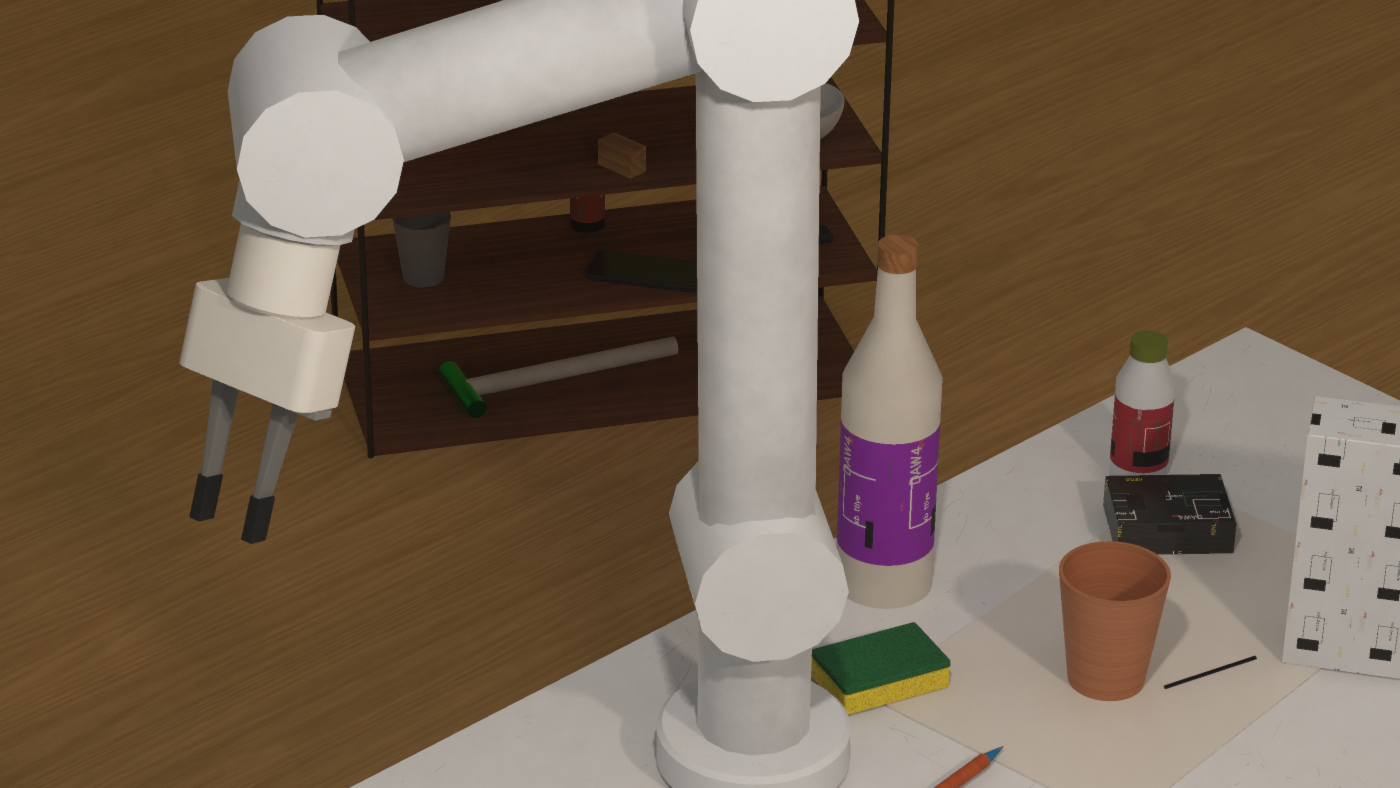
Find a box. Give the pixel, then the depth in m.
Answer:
(1170, 513), 2.857 m

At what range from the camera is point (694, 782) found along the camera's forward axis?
2.565m

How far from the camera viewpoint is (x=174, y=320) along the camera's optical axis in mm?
4938

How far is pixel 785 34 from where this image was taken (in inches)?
89.08

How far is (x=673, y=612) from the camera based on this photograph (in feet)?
14.239

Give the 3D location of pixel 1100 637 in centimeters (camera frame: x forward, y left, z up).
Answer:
(265.1, -29.5, -17.9)

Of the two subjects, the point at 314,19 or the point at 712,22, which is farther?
the point at 314,19

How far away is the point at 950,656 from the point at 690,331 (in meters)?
2.201

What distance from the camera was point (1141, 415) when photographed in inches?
114.64

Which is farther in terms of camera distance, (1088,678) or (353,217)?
(1088,678)

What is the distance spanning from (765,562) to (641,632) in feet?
6.066

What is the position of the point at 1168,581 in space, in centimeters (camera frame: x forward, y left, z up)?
(265.3, -34.5, -13.8)

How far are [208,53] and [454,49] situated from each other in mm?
3424

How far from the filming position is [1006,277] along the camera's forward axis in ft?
16.620

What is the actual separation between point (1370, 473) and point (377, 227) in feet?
8.966

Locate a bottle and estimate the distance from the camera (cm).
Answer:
(1143,409), 290.9 cm

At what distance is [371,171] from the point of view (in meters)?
2.337

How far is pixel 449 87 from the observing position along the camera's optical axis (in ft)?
7.594

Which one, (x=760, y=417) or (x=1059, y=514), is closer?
(x=760, y=417)
